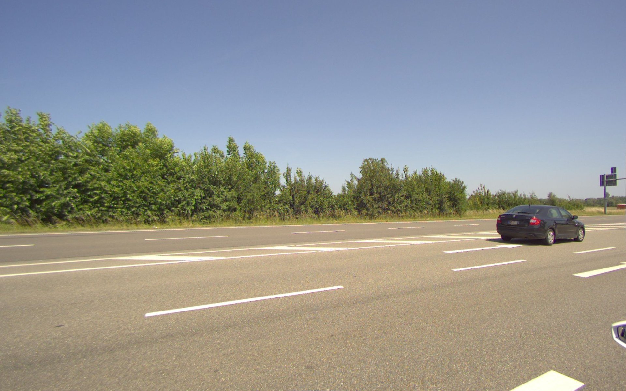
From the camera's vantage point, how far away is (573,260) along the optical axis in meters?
8.35

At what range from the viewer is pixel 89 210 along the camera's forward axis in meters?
16.4

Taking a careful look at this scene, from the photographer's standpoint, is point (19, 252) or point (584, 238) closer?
point (19, 252)

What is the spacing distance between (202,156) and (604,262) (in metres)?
20.4

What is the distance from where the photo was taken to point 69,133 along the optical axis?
59.1 ft

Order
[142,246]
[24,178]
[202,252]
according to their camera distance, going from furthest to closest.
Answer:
[24,178]
[142,246]
[202,252]

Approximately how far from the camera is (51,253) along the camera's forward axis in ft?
26.8

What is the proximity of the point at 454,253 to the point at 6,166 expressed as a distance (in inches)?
799

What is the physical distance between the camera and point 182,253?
8.44 meters

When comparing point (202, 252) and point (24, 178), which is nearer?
point (202, 252)

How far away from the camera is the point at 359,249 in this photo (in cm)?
964

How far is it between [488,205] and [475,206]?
3508mm

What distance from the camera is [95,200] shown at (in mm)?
16873

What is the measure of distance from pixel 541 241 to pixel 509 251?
3.31 metres

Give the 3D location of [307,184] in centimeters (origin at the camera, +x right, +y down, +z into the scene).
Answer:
(-57, -99, 2459)

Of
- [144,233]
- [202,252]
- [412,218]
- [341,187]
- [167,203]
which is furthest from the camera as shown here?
[341,187]

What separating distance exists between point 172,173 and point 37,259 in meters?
12.5

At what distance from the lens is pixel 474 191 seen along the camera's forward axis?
39.7 meters

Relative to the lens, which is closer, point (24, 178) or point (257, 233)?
point (257, 233)

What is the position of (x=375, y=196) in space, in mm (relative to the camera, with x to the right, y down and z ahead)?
(5077, -124, 27115)

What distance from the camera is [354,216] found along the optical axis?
24.7 m

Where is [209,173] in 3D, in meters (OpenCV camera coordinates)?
(-6.85, -1.53, 20.71)

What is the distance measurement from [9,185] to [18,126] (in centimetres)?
283
